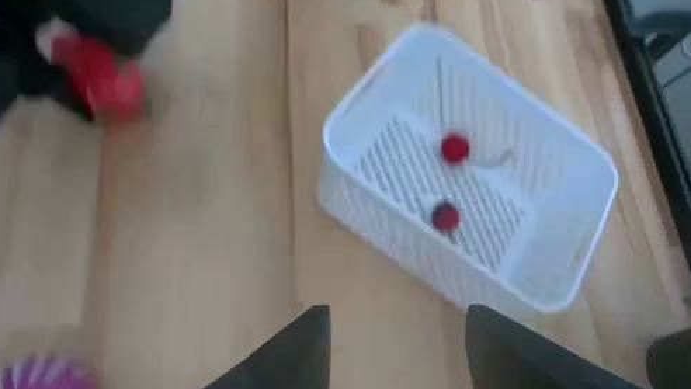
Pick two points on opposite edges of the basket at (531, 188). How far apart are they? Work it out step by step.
Actual span: about 16.1 cm
Opposite edges: (405, 269), (534, 97)
Apparent span = sqrt((534 - 405)^2 + (269 - 97)^2) = 215 px
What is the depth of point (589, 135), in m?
0.464
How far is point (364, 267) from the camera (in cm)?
35.0
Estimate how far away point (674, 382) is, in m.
0.364
